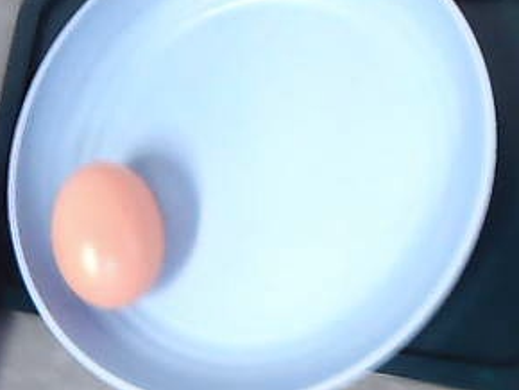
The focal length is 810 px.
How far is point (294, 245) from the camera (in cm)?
32.3
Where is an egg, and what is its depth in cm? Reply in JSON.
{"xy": [108, 238], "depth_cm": 30.6}
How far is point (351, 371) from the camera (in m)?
0.285
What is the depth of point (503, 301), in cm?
30.1
